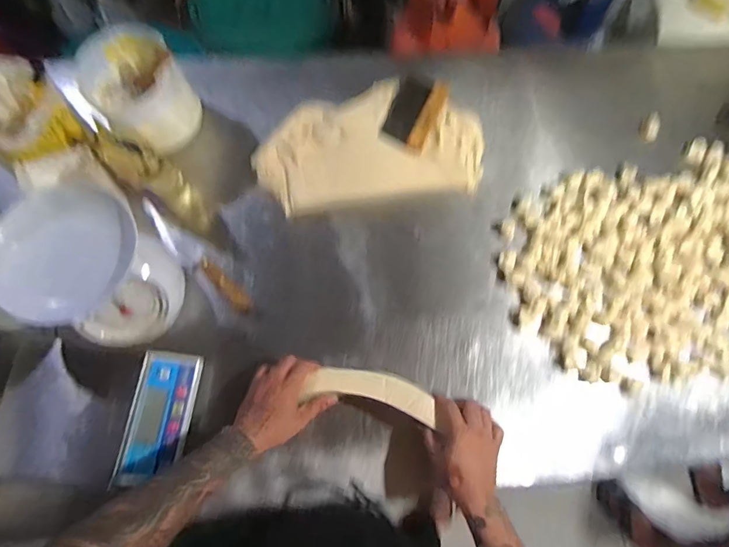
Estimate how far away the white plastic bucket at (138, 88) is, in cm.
79.6
